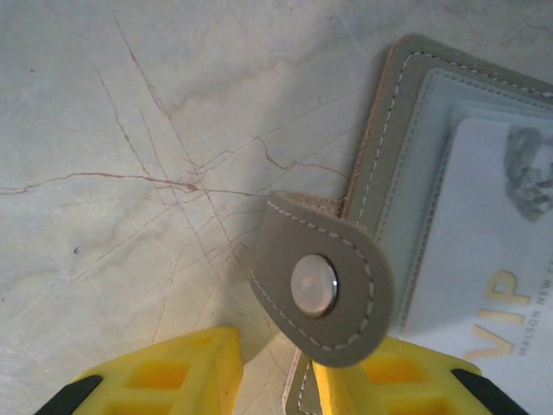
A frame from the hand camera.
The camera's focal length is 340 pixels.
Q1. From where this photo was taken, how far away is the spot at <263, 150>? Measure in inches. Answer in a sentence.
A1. The distance from the camera to the spot at <263, 150> is 3.1 inches.

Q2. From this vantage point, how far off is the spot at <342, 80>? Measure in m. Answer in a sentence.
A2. The camera sees the spot at <342, 80> at a depth of 0.079 meters.

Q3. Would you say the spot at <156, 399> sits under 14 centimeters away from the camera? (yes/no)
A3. yes

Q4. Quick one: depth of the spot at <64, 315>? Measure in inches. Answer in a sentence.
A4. The distance between the lens and the spot at <64, 315> is 3.1 inches.

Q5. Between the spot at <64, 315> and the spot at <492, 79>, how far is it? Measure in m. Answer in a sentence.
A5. The vector from the spot at <492, 79> to the spot at <64, 315> has a length of 0.115 meters.

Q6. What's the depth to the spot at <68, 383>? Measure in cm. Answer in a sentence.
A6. The distance from the camera to the spot at <68, 383> is 8.4 centimeters.

